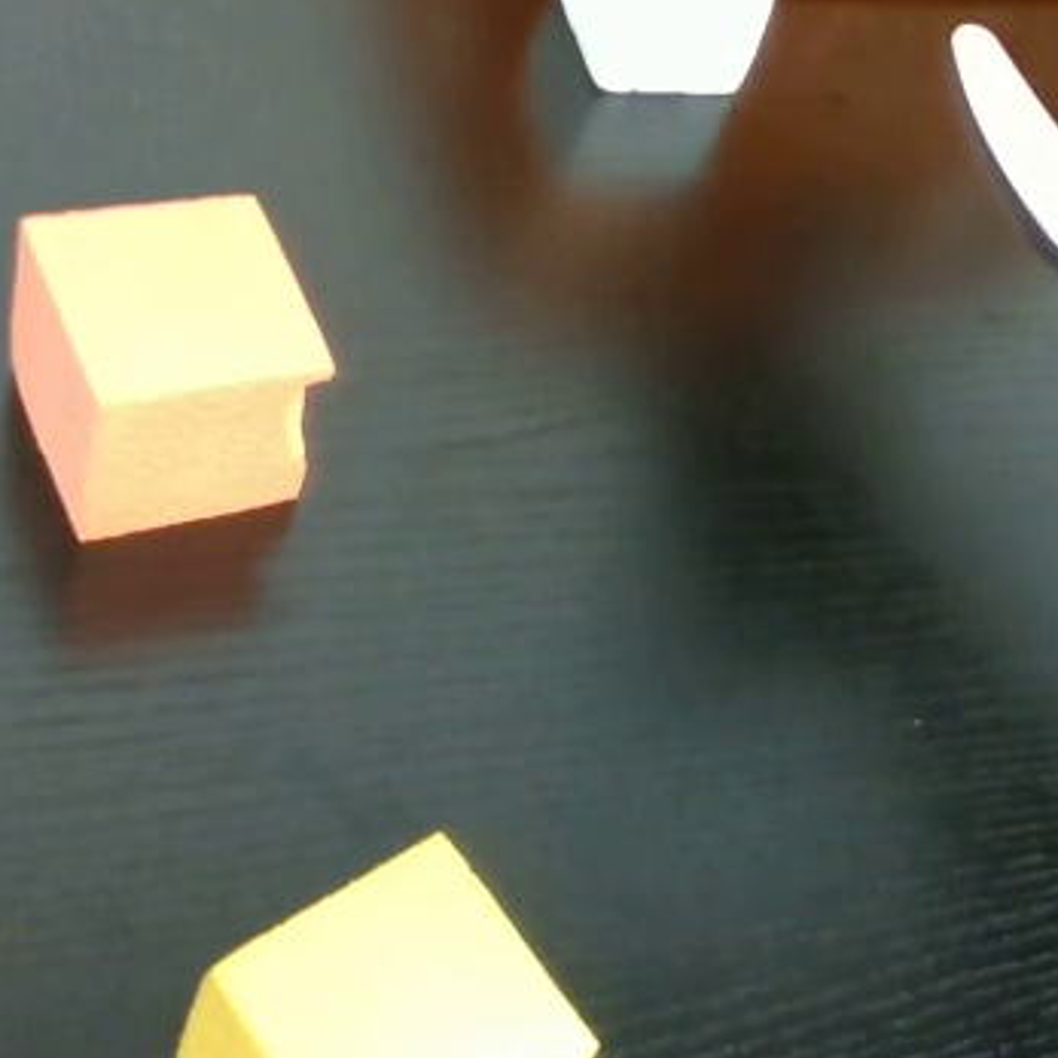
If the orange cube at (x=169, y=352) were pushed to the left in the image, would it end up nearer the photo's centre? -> No
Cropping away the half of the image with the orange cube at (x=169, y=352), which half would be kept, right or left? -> Right
